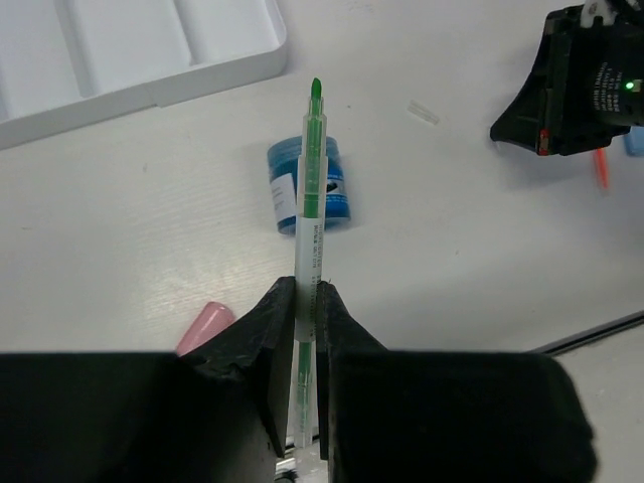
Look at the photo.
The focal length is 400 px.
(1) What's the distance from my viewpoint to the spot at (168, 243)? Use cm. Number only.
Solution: 36.1
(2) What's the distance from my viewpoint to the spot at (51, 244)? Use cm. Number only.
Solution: 35.3
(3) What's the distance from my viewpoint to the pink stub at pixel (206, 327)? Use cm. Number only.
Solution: 34.3
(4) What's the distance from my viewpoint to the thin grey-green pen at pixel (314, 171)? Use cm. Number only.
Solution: 13.4
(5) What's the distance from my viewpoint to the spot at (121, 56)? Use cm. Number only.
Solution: 37.8
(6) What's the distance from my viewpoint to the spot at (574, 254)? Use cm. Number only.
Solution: 38.9
